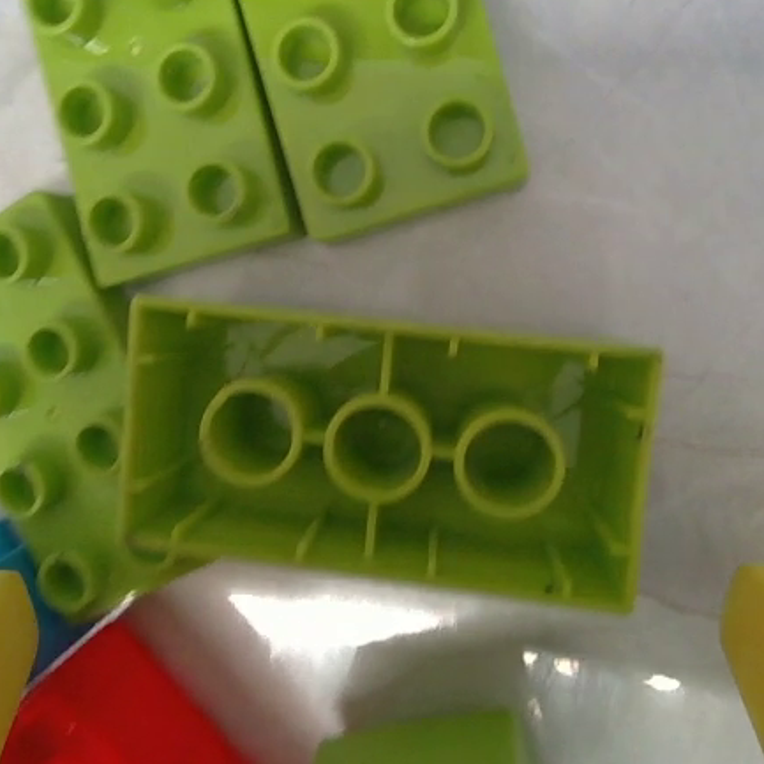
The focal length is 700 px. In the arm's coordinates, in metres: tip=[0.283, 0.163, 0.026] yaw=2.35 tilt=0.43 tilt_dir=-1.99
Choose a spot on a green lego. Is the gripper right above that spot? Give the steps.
Green lego: at (510, 477)
Going straight down, the gripper lands at: (393, 556)
Offset right in the picture: about 0.018 m
Offset up in the picture: about 0.017 m
Picture right, in the arm's axes = (cos(yaw), sin(yaw)) = (cos(2.35), sin(2.35)) = (-0.703, 0.711)
Picture up, in the arm's axes = (-sin(yaw), cos(yaw)) = (-0.711, -0.703)
Move = offset right * picture right + offset up * picture up = 0.018 * (-0.703, 0.711) + 0.017 * (-0.711, -0.703) = (-0.025, 0.001) m
New position = tip + move = (0.283, 0.163) + (-0.025, 0.001) = (0.258, 0.164) m
Length of the move = sqrt((-0.025)^2 + 0.001^2) = 0.025 m
Lined up (within 0.02 m)? 0.025 >= 0.02, so no
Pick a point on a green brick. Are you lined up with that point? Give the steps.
Green brick: at (362, 6)
Going straight down, the gripper lands at: (393, 556)
Offset right in the picture: about 0.000 m
Offset up in the picture: about 0.081 m
Picture right, in the arm's axes = (cos(yaw), sin(yaw)) = (cos(2.35), sin(2.35)) = (-0.703, 0.711)
Picture up, in the arm's axes = (-sin(yaw), cos(yaw)) = (-0.711, -0.703)
Move = offset right * picture right + offset up * picture up = 0.000 * (-0.703, 0.711) + 0.081 * (-0.711, -0.703) = (-0.058, -0.057) m
New position = tip + move = (0.283, 0.163) + (-0.058, -0.057) = (0.225, 0.106) m
Length of the move = sqrt((-0.058)^2 + (-0.057)^2) = 0.081 m
Lined up (within 0.02 m)? 0.081 >= 0.02, so no
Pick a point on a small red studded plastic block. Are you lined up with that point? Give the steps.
Small red studded plastic block: at (108, 706)
Going straight down, the gripper lands at: (393, 556)
Offset right in the picture: about -0.043 m
Offset up in the picture: about -0.021 m
Picture right, in the arm's axes = (cos(yaw), sin(yaw)) = (cos(2.35), sin(2.35)) = (-0.703, 0.711)
Picture up, in the arm's axes = (-sin(yaw), cos(yaw)) = (-0.711, -0.703)
Move = offset right * picture right + offset up * picture up = -0.043 * (-0.703, 0.711) + (-0.021) * (-0.711, -0.703) = (0.045, -0.016) m
New position = tip + move = (0.283, 0.163) + (0.045, -0.016) = (0.328, 0.147) m
Length of the move = sqrt(0.045^2 + (-0.016)^2) = 0.048 m
Lined up (within 0.02 m)? 0.048 >= 0.02, so no
